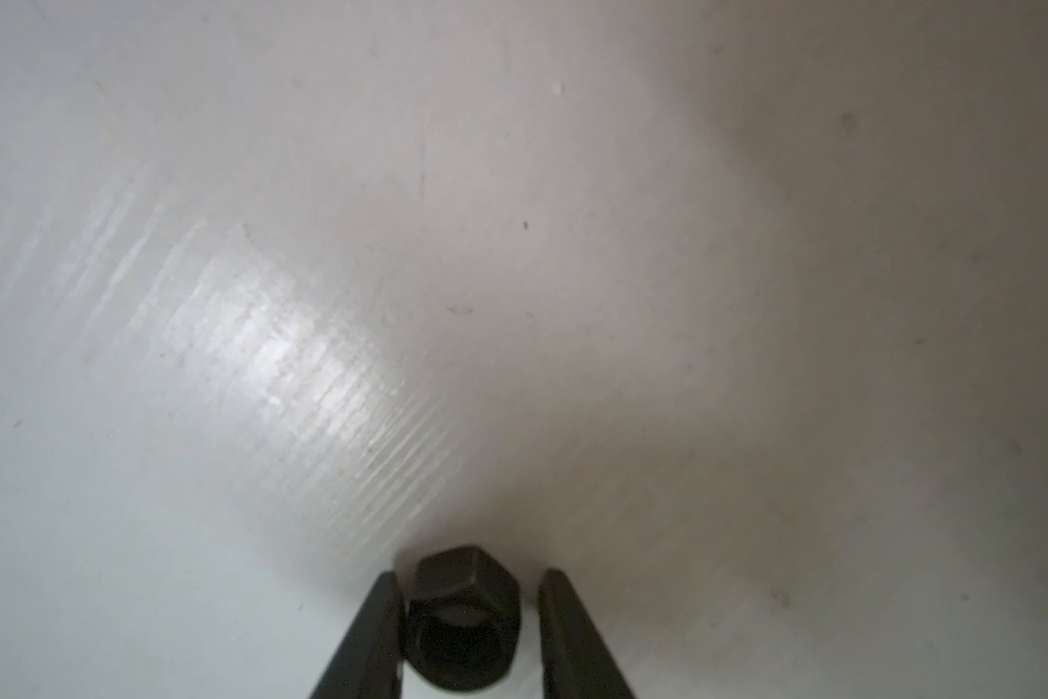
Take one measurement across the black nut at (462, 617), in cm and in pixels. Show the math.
Actual span ~ 2.0 cm
Opposite edges: (407, 611), (520, 625)
Span in pixels = sqrt((520 - 407)**2 + (625 - 611)**2) = 114 px
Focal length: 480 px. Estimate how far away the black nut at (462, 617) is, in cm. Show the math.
Depth = focal length * actual span / span in pixels = 480 * 2.0 / 114 = 8.4 cm
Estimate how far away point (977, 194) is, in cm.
7.9
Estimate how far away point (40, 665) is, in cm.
10.2
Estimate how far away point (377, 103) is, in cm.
7.7
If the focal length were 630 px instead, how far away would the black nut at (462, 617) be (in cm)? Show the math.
Depth = focal length * actual span / span in pixels = 630 * 2.0 / 114 = 11.1 cm
